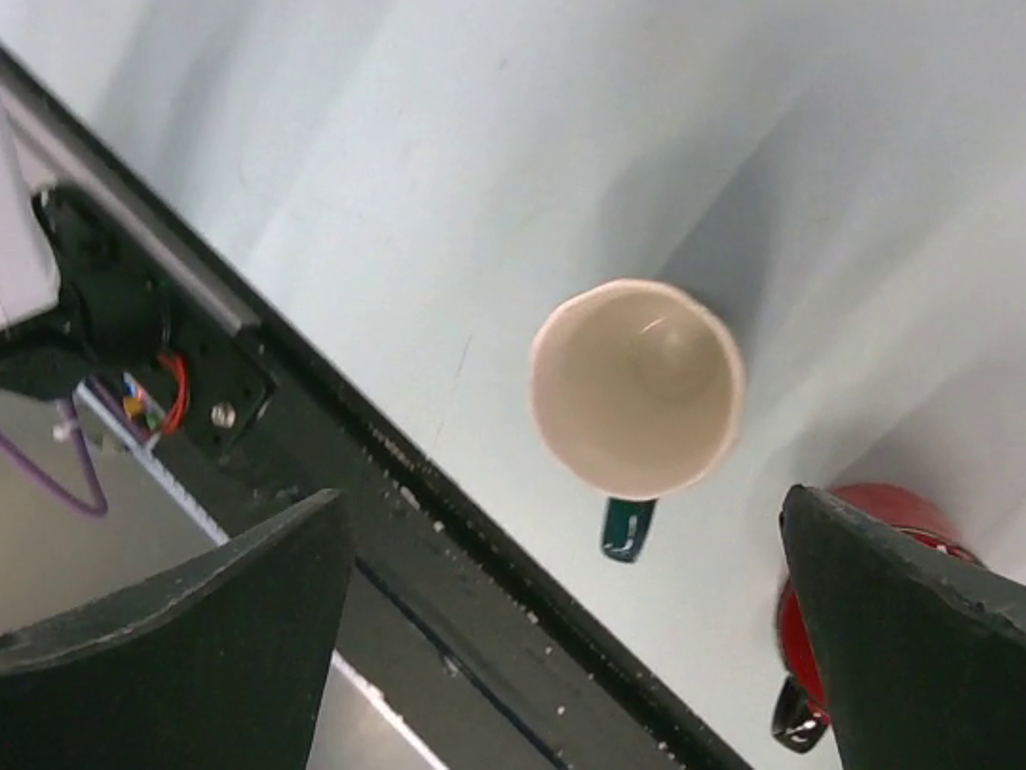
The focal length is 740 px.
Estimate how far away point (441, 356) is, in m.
0.419
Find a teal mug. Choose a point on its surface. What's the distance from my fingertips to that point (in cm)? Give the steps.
Where the fingertips would meet: pixel (557, 492), depth ~ 14.9 cm
Teal mug: pixel (637, 390), depth ~ 37.4 cm
Forward = object depth - fingertip depth = 37.4 - 14.9 = 22.5 cm
Right of the fingertips ~ 3.8 cm
Down from the fingertips ~ -2.6 cm
Distance = sqrt(forward**2 + right**2 + down**2) = sqrt(22.5**2 + 3.8**2 + (-2.6)**2) = 23.0 cm
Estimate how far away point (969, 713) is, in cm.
7.8
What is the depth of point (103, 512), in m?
0.517
